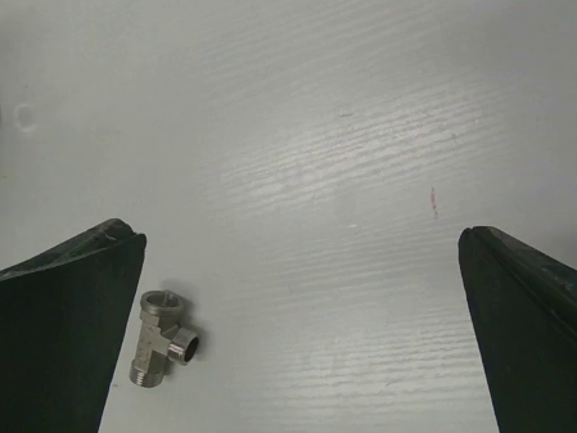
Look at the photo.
Operator: The distance from the gripper fingertips to the metal fitting located at (166, 339) is what? Write numbers in words.
Robot: Eight inches
